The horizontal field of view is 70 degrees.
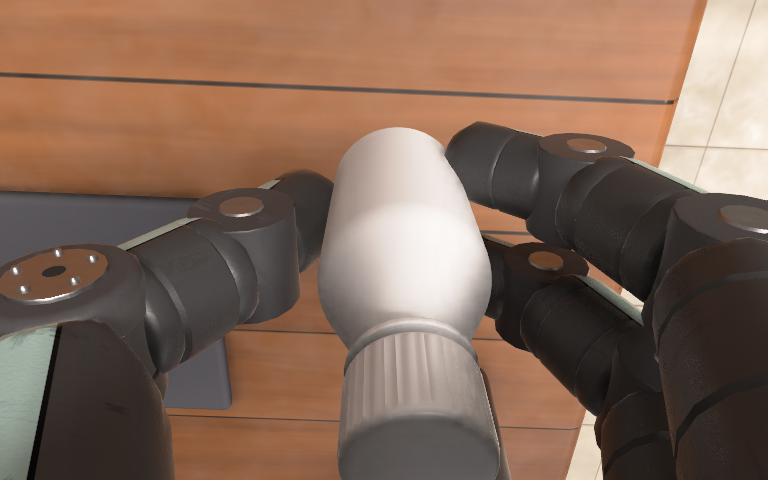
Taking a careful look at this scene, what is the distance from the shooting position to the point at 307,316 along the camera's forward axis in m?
0.442

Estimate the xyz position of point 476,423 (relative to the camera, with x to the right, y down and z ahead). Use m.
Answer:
(0.012, 0.023, 0.069)

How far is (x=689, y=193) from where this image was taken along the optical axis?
0.322 feet

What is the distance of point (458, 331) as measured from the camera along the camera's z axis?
8.5 cm

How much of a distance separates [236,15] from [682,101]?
116.9 centimetres

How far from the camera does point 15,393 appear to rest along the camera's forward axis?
0.069m

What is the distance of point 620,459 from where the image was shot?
0.299 feet

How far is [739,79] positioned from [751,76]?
2.5 centimetres

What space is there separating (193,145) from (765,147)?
1.353 meters

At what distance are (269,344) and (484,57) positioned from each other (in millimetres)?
280

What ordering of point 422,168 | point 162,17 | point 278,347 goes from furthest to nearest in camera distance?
point 278,347
point 162,17
point 422,168

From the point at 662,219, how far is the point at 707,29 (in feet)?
4.242

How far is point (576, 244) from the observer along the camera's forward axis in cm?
11.5

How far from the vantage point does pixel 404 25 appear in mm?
336

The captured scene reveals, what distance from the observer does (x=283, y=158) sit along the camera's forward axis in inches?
14.86

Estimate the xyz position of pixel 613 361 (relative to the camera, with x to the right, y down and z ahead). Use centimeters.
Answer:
(4.6, 2.4, 10.9)

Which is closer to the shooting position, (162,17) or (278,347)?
(162,17)

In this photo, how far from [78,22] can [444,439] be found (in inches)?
14.47

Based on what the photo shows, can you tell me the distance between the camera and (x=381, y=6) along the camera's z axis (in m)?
0.330

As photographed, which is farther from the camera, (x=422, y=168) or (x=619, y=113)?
(x=619, y=113)

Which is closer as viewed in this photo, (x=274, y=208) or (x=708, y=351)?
(x=708, y=351)

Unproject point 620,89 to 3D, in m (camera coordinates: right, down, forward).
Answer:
(0.153, -0.097, 0.353)

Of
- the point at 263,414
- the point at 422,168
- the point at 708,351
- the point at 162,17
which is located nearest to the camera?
the point at 708,351
